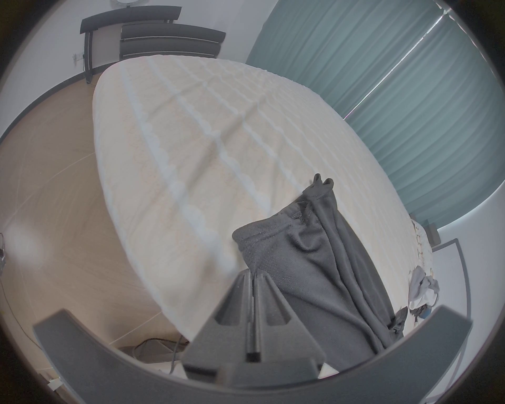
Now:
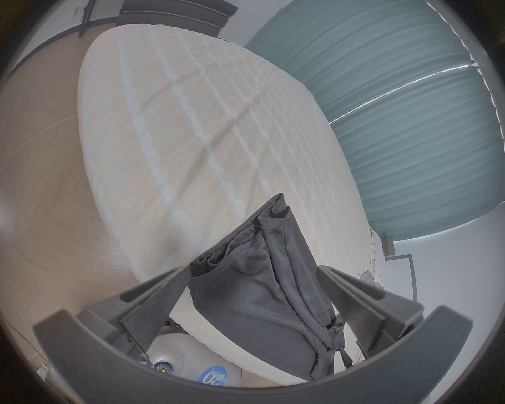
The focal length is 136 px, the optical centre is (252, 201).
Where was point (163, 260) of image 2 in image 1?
[170, 263]
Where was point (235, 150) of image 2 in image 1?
[249, 144]
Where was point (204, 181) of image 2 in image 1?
[217, 173]
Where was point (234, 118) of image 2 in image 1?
[243, 117]
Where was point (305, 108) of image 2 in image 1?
[314, 106]
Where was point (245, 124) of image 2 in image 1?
[256, 121]
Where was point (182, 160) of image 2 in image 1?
[191, 155]
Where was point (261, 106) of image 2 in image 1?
[268, 106]
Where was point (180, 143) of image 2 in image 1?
[188, 140]
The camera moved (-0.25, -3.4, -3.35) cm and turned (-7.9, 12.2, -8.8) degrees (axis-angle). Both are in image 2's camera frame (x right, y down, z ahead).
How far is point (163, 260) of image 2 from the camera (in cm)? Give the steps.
Same point in image 1: (170, 263)
Lens distortion: too large to triangulate
Depth by eye ≈ 11.9 cm
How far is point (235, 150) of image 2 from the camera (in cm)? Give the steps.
Same point in image 1: (249, 144)
Lens distortion: small
With the camera's turn undone = (249, 144) rotated by (7.9, -12.2, 8.8) degrees = (229, 117)
Parallax in y = 117 - 150 = -33 px
Pixels from centre = 117 - 201 = -84 px
Depth = (focal length · move down - pixels from centre · move ahead) / parallax = (136 · (-3.4) - (-84) · (-3.35)) / (-33) = (-462.4 - 281.4) / (-33) = -743.8 / (-33) = 22.5 cm
